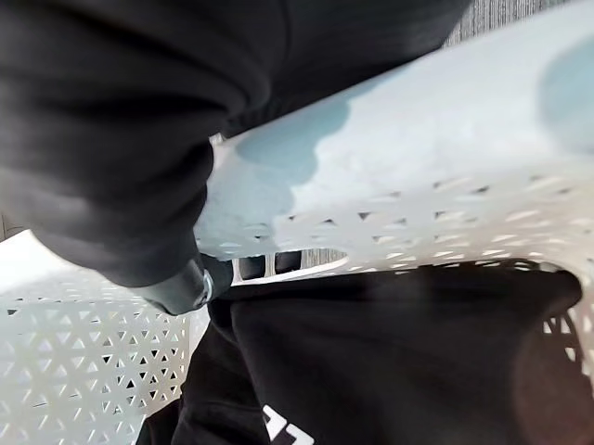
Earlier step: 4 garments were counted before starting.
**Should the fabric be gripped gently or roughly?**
Gently

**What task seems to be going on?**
Handling laundry in a basket

**Which is nearest the camera out of the point at column 423, row 166 and the point at column 431, row 430?**
The point at column 423, row 166.

**Do you think the black garment near column 390, row 352 or the point at column 538, row 246 is closer to the camera?**
The point at column 538, row 246.

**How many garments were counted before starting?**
4 garments were counted before starting.

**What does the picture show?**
A close view of dark clothing in and around a white plastic basket with triangular holes.

